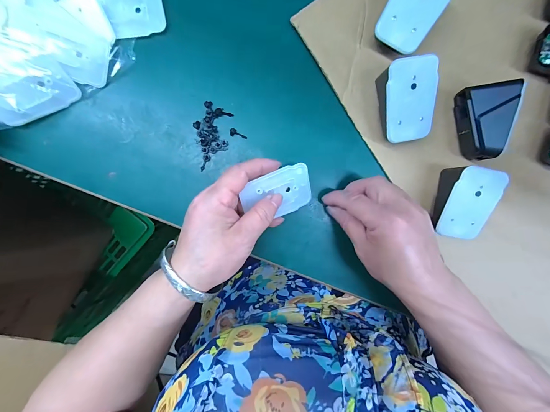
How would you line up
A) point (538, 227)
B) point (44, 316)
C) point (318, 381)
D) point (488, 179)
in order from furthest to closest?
point (44, 316) → point (538, 227) → point (488, 179) → point (318, 381)

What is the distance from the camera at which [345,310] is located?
11.38 inches

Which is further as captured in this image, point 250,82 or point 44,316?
point 44,316

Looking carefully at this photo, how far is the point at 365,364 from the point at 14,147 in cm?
35.6

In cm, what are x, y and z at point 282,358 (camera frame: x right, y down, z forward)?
(0.5, 11.3, 19.5)

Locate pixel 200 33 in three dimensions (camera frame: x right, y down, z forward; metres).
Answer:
(-0.070, -0.162, 0.243)

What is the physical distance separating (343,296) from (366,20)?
0.287 m

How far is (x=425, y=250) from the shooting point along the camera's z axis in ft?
0.687

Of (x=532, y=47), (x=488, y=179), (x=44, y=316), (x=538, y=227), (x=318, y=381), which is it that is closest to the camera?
(x=318, y=381)

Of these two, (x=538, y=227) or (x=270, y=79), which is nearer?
(x=270, y=79)

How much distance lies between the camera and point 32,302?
0.427 meters

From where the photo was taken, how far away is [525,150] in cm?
28.6

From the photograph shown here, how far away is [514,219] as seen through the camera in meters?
0.332

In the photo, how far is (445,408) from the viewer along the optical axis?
175 millimetres

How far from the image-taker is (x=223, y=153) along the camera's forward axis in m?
0.260

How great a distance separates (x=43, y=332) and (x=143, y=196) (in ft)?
1.350

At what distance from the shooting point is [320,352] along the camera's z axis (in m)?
0.200

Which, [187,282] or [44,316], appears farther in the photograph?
[44,316]

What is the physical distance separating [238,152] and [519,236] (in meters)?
0.366

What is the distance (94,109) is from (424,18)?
0.310 m

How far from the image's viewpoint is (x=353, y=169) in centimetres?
27.1

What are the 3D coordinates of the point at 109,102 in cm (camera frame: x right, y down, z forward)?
(-15.9, -9.9, 24.7)

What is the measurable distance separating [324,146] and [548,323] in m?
0.374
